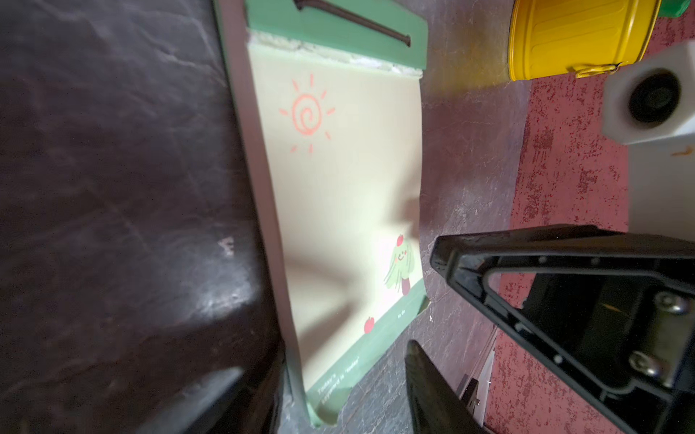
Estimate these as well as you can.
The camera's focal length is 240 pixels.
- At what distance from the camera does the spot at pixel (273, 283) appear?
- 8.8 cm, roughly.
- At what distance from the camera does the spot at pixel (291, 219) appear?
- 7.9 cm, roughly.
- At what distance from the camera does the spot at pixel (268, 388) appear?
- 7.1 cm, roughly.
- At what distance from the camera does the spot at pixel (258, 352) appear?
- 9.0 cm, roughly.
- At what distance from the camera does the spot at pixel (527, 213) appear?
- 53.4 cm, roughly.
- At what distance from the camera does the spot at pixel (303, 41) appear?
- 6.7 cm, roughly.
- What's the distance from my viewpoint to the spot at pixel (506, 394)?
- I'd estimate 59.2 cm.
